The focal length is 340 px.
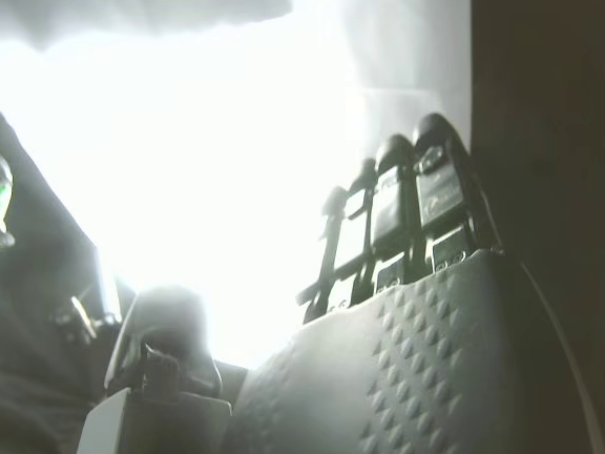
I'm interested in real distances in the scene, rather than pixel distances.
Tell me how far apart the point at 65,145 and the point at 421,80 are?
54.0 cm

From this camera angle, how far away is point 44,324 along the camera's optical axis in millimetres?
940

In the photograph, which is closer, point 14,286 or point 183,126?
point 183,126

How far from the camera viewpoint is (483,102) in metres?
0.242

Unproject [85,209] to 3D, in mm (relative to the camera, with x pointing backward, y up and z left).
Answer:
(-656, 30, 384)

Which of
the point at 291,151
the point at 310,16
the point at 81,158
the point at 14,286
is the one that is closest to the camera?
the point at 310,16

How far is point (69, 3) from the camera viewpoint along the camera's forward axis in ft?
1.328

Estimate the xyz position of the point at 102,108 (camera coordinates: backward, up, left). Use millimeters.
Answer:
(-484, 153, 259)

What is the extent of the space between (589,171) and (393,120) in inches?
5.95

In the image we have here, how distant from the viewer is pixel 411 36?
0.765 ft

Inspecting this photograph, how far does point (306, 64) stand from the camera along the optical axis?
0.337m

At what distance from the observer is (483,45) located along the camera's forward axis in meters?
0.223

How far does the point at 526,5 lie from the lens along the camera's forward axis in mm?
201

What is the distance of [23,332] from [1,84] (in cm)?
65.8

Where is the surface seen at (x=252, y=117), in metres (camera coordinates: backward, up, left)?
(-0.405, 0.123, 0.055)

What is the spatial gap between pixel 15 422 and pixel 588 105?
1.274m

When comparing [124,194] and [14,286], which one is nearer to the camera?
[124,194]

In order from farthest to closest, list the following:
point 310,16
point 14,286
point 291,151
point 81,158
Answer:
point 14,286
point 81,158
point 291,151
point 310,16

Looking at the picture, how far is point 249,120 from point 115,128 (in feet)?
0.697

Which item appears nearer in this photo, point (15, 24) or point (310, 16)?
point (310, 16)

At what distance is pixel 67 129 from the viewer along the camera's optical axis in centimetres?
53.6

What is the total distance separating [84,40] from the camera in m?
0.428

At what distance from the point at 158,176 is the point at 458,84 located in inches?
16.89
